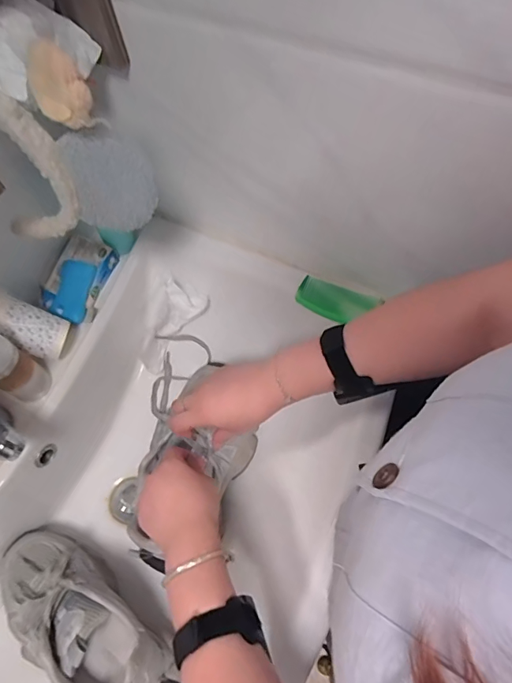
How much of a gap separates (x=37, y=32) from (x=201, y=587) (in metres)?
0.472

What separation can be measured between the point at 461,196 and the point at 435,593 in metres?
0.321

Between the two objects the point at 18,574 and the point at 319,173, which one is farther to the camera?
the point at 18,574

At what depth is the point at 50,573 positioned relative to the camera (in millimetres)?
474

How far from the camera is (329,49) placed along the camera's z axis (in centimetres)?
33.8

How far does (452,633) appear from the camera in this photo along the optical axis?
0.160m

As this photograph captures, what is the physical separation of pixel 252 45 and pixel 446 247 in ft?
0.812

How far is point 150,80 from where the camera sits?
449 mm

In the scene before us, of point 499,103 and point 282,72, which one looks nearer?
point 499,103

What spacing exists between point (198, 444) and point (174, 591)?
0.660 feet

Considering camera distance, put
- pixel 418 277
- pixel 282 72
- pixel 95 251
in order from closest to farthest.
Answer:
1. pixel 282 72
2. pixel 418 277
3. pixel 95 251

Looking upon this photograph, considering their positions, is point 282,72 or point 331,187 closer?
point 282,72

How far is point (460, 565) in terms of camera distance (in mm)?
176

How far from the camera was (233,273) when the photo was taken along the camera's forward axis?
60.7 cm

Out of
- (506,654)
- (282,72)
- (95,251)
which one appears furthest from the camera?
(95,251)

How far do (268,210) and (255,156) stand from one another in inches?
2.82

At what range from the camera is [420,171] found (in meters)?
0.381

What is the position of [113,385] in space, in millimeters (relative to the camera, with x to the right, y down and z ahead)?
(-198, 61, 619)

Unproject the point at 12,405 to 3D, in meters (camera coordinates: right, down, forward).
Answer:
(-0.298, 0.079, 0.544)

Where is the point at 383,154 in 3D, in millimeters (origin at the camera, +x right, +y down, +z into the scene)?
(112, -163, 389)

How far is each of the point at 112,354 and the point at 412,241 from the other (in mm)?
411

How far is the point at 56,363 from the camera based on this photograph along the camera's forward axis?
1.872 ft

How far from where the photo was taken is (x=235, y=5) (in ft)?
1.132
